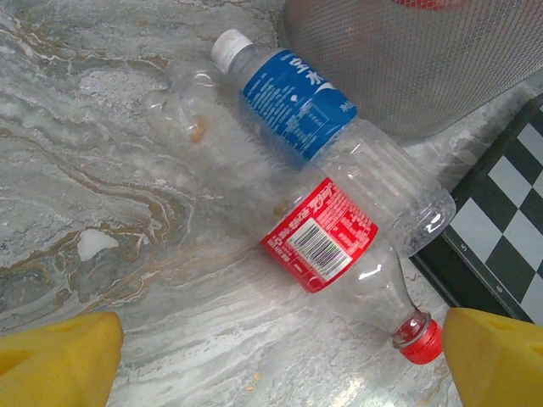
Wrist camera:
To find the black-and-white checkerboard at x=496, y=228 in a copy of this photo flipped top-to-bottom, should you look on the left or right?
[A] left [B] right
[B]
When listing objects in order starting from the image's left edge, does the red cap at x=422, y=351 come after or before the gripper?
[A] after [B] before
[A]
